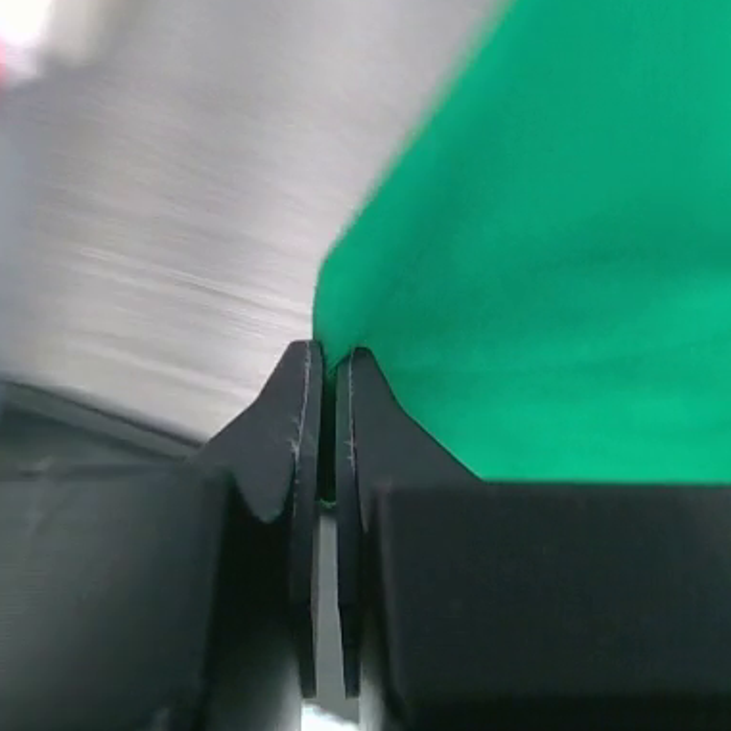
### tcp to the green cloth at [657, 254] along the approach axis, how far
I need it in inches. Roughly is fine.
5

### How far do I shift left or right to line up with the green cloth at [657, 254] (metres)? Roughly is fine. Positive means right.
0.12

